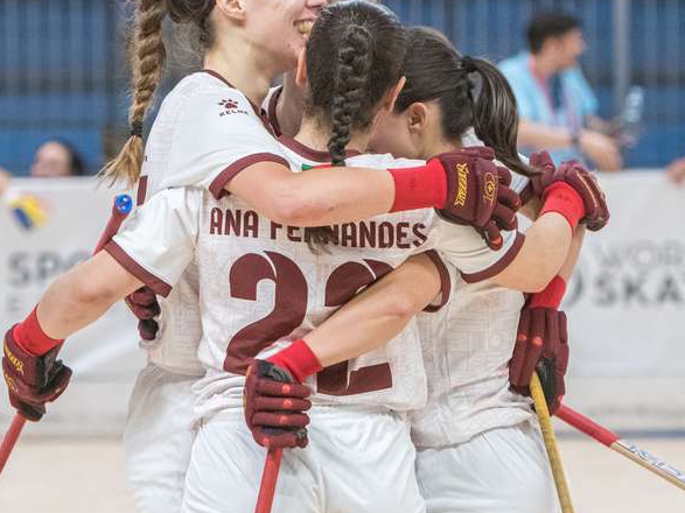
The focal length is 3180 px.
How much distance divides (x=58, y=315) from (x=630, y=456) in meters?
1.58

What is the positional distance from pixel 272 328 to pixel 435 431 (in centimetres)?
81

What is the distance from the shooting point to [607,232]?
50.7 ft

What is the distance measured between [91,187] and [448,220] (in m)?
9.69

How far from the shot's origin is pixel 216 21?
21.0 ft

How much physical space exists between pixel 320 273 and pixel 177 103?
0.65 metres

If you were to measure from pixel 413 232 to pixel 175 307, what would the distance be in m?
0.66

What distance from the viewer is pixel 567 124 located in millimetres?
16259

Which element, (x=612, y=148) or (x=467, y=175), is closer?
(x=467, y=175)

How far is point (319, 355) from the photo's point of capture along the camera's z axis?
5.59 m

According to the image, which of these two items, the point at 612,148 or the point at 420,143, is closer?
the point at 420,143

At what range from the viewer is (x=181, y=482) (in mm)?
6330

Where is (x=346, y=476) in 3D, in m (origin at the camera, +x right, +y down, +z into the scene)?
(0.01, 0.39, 5.66)

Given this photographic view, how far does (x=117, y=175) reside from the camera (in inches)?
261

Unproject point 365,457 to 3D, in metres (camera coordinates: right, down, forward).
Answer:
(0.04, 0.36, 5.68)

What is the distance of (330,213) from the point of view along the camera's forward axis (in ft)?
17.9

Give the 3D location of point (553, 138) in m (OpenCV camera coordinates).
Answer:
(1.03, -0.58, 15.56)

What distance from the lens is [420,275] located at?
587cm

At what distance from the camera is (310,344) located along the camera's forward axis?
561 cm

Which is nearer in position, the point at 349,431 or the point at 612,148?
the point at 349,431

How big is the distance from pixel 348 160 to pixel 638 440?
32.4ft
